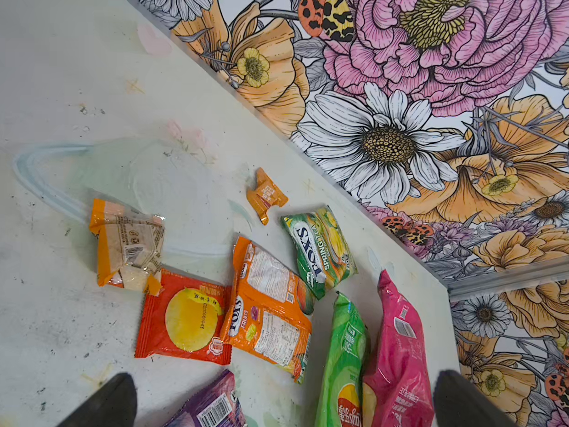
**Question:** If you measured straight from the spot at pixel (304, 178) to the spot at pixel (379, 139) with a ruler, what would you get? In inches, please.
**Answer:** About 6.4 in, straight-line.

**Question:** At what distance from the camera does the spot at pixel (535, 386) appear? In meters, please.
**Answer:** It's roughly 0.722 m from the lens.

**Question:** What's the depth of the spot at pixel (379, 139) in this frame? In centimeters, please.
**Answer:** 60.2 cm or so.

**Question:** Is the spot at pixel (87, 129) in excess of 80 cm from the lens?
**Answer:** no

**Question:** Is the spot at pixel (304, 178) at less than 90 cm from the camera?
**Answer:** yes

